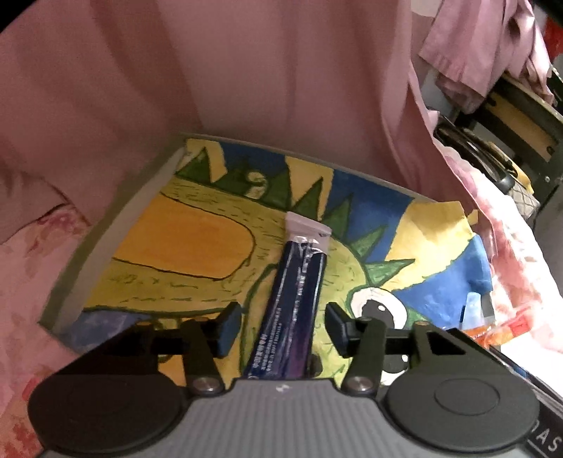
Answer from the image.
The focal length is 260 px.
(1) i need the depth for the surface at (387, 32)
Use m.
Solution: I'd estimate 0.178 metres.
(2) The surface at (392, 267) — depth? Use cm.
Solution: Looks like 24.0 centimetres.
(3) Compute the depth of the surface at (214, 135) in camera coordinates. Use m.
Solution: About 0.284 metres.
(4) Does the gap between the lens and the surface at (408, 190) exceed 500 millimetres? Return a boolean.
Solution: false
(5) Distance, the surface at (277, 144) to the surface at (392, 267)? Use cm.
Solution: Somewhere around 19.8 centimetres.
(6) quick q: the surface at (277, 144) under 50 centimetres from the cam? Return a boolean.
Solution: true
